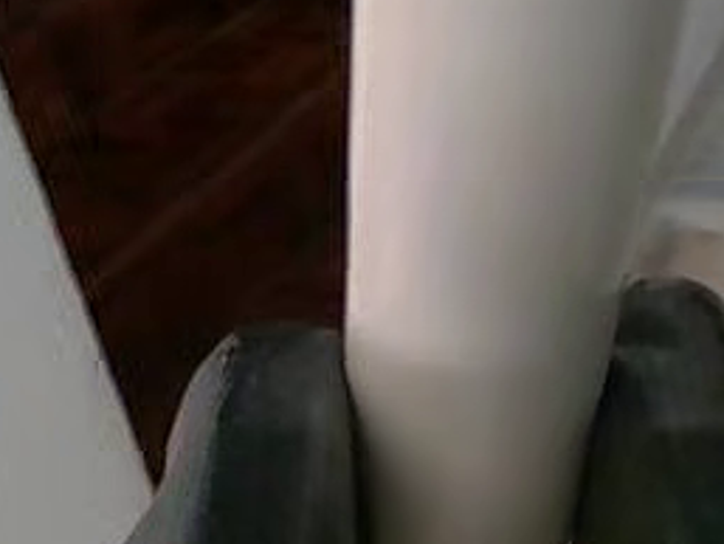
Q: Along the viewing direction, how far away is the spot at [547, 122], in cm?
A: 6.7cm
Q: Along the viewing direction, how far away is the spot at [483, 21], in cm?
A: 6.4cm
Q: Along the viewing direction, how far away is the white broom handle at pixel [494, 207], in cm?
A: 7.0cm
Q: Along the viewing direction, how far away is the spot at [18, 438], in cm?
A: 56.5cm
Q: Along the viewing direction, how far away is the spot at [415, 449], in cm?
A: 8.2cm
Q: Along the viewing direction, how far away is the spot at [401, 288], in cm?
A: 7.5cm
